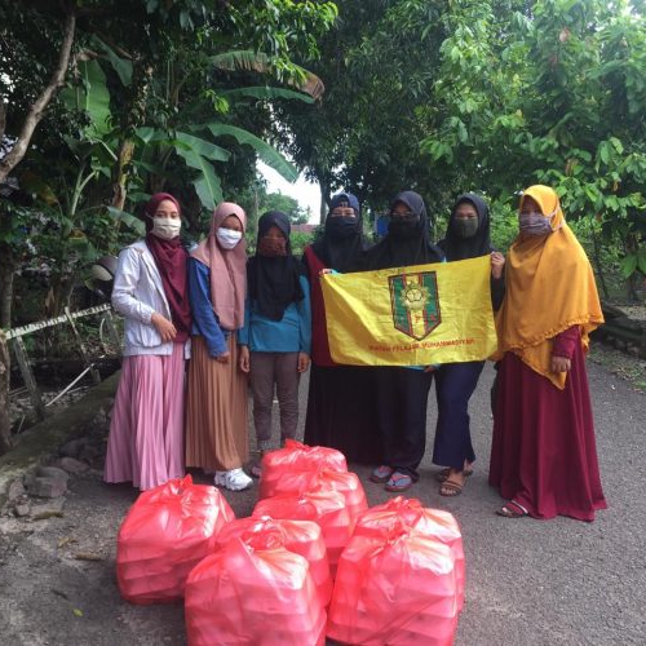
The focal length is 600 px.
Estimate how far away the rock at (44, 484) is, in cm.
341.6
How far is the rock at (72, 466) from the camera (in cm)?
375.4
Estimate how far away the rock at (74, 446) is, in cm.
395.3
